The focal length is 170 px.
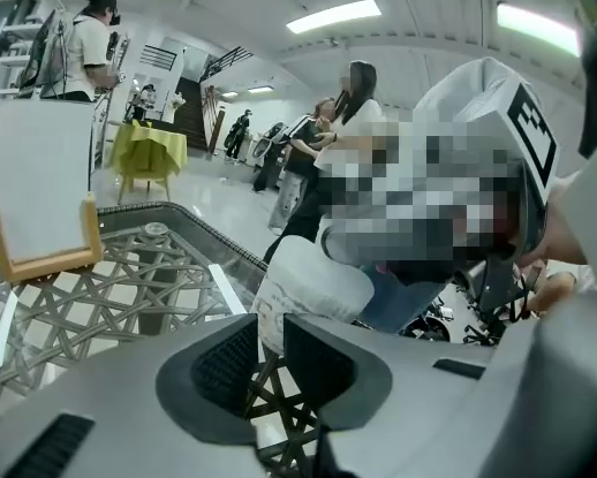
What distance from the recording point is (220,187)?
2.673 meters

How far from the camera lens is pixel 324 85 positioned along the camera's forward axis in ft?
10.283

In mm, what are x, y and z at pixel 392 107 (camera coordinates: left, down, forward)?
(-2154, -2833, 3073)

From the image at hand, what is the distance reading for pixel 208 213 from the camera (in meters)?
1.736

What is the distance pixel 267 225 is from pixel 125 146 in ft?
5.525

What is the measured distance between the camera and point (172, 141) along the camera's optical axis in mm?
1081

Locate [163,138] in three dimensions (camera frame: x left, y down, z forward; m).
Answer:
(1.045, -0.790, 0.994)

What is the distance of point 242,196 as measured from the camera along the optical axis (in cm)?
270.0

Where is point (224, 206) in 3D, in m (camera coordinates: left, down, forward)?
(0.944, -0.411, 2.062)

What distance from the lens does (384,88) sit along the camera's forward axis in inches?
98.21

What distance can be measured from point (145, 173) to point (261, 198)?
6.390ft

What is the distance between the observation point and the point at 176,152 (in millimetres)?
1171

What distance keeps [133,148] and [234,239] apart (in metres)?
1.252

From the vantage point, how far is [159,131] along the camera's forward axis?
3.121 ft

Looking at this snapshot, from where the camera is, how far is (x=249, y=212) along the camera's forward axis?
2257 mm
